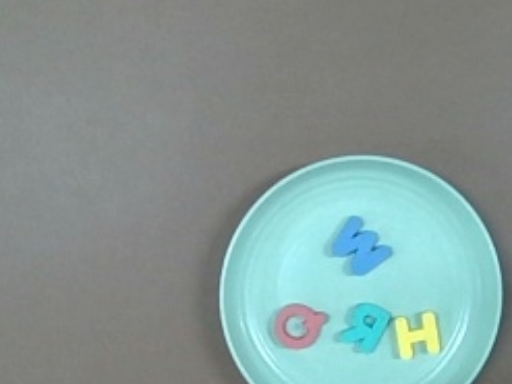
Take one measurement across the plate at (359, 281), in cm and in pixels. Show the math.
Actual size ≈ 19.8 cm
Edges: (220, 295), (500, 295)
Size in pixels = 500 - 220 = 280 px
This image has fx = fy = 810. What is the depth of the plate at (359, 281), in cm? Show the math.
Distance from the camera = focal length * actual size / size in pixels = 810 * 19.8 / 280 = 57.3 cm
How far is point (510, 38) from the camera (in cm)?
56.9
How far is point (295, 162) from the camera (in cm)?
58.1
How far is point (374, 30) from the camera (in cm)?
56.9
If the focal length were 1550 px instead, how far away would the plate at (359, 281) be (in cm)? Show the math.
Distance from the camera = focal length * actual size / size in pixels = 1550 * 19.8 / 280 = 109.6 cm
